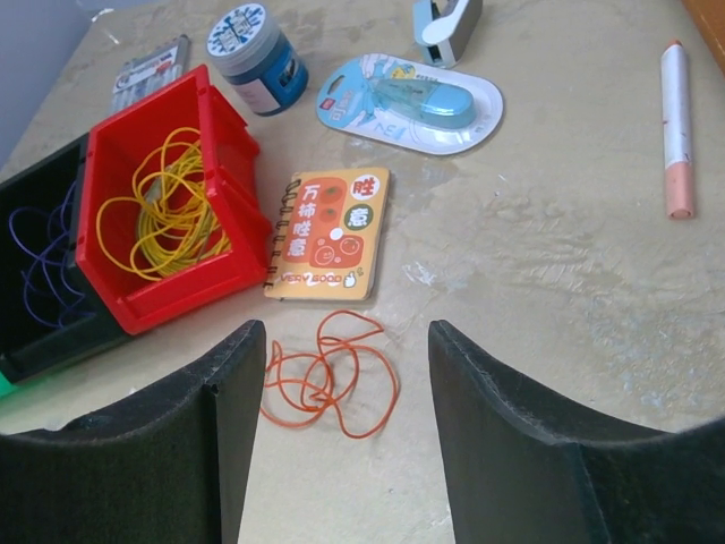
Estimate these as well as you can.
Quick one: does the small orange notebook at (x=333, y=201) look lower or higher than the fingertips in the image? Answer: In the image, the small orange notebook at (x=333, y=201) appears higher than the fingertips.
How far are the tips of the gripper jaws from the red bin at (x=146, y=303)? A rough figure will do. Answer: Something like 254 millimetres.
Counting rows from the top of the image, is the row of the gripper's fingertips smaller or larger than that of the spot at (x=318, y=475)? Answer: The row number is smaller for the gripper's fingertips.
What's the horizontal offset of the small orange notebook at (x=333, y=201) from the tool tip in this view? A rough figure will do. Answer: 11 millimetres to the left or so.
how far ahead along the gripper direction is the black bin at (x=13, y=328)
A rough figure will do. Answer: 139 millimetres more.
